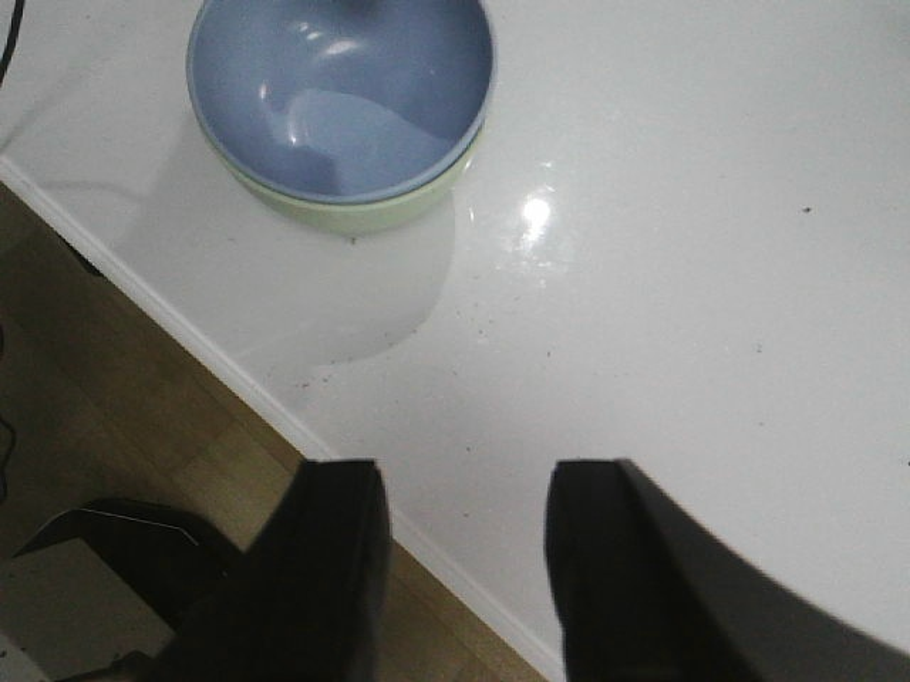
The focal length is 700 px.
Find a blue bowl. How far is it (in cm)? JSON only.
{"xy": [333, 100], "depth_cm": 37.1}
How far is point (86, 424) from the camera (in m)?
1.057
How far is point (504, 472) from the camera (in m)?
0.316
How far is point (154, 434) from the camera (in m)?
1.058
